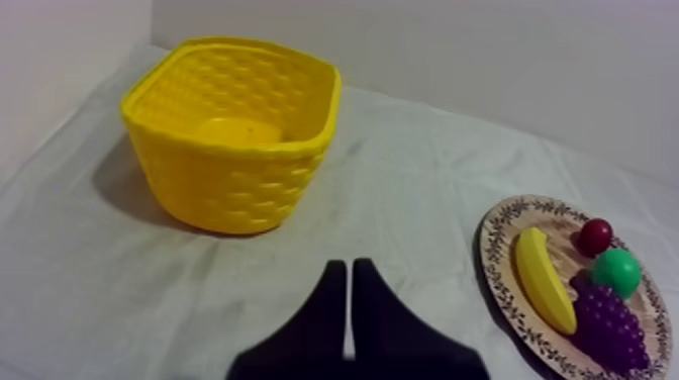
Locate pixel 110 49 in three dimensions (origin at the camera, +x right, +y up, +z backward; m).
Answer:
(-0.364, 0.229, -0.513)

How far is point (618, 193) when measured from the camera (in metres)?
0.653

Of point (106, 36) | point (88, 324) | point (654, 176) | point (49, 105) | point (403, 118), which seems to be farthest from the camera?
point (654, 176)

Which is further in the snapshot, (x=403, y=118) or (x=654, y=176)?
(x=654, y=176)

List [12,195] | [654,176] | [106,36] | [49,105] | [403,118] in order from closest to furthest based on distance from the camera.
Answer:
1. [12,195]
2. [49,105]
3. [106,36]
4. [403,118]
5. [654,176]

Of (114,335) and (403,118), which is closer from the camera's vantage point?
(114,335)

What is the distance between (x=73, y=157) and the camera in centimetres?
38.7

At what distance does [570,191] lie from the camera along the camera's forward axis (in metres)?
0.602

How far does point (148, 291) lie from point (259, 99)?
29.8 cm

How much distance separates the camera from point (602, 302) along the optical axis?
33.9 cm

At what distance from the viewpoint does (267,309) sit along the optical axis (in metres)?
0.312

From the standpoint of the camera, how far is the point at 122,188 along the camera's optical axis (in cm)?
37.3

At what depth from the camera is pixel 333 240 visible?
0.392 metres

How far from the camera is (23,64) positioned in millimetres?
316

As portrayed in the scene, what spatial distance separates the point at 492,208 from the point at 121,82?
0.582 metres

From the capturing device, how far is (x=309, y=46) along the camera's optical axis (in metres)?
0.651

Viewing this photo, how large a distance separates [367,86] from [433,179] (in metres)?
0.256

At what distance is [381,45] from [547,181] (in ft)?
1.218

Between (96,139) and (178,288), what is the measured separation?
9.96 inches

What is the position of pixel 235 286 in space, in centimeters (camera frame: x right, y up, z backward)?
(-8.9, -8.0, -32.2)

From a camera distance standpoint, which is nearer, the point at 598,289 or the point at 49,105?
the point at 598,289

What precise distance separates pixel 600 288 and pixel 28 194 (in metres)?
0.639

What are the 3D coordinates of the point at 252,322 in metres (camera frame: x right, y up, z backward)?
(-0.070, -0.105, -0.298)
